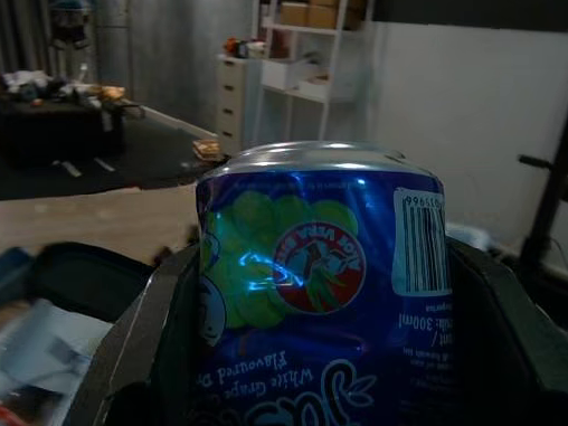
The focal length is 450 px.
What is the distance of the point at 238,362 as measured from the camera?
8.0cm

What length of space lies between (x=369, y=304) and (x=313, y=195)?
0.068 feet

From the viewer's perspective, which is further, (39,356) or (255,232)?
(39,356)

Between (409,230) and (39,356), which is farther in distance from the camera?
(39,356)

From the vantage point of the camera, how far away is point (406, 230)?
81 millimetres

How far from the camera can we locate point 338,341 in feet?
0.255

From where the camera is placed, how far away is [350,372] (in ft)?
0.254

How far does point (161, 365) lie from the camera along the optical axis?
7.0cm

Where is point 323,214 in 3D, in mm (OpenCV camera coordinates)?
(7, 0, 80)

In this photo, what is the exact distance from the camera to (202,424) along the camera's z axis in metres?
0.081

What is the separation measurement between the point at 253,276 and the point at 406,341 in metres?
0.028

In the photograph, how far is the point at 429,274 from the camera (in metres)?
0.082

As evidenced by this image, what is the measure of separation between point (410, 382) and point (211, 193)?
4.8 cm

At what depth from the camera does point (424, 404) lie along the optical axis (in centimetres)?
8.0

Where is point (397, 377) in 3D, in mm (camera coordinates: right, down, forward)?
(19, 27, 78)

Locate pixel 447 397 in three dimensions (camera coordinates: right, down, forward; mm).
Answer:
(28, 32, 81)

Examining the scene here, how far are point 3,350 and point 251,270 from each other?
29.9 cm

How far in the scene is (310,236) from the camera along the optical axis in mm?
80

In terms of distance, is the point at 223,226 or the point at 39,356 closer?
the point at 223,226
